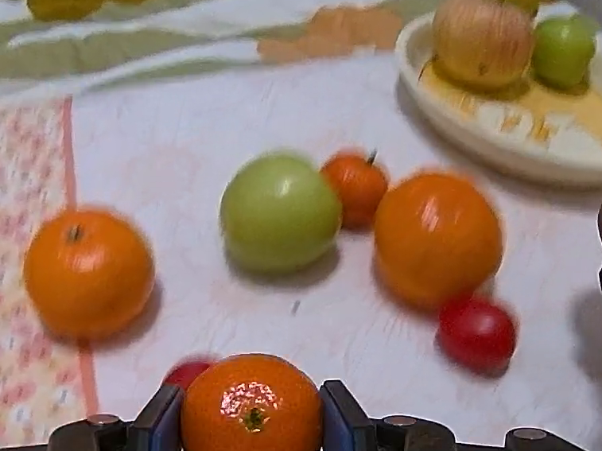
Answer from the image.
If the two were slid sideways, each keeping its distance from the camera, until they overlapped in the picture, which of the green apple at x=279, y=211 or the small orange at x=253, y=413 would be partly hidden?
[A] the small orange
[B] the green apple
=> B
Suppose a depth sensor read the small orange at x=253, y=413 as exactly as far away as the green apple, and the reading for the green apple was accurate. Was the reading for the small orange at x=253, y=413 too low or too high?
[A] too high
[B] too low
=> A
